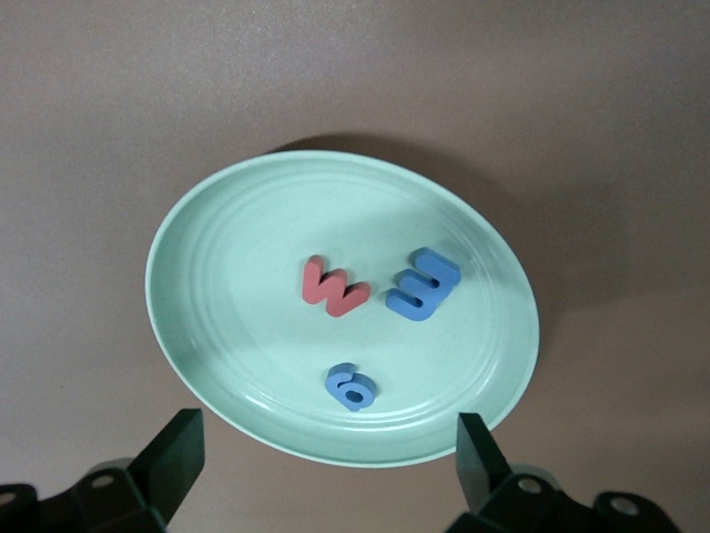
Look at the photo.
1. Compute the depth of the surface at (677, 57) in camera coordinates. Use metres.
0.156 m
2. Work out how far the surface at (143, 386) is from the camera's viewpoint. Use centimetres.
30.7 cm
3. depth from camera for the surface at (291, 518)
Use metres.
0.367 m
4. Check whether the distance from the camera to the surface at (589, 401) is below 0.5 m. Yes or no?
Yes
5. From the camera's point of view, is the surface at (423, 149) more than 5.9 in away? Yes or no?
Yes
